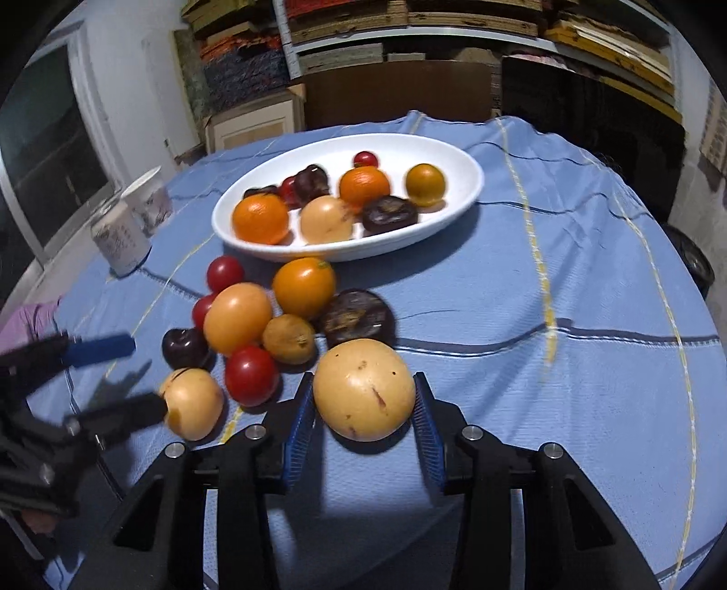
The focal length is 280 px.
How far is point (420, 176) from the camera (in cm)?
20.3
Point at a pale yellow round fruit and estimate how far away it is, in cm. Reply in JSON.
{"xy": [364, 390], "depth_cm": 9.7}
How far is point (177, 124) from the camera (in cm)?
101.2
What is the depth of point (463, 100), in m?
0.86
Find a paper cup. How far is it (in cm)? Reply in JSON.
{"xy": [148, 195], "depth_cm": 27.8}
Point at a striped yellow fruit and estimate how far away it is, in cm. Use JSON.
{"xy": [193, 404], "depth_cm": 11.4}
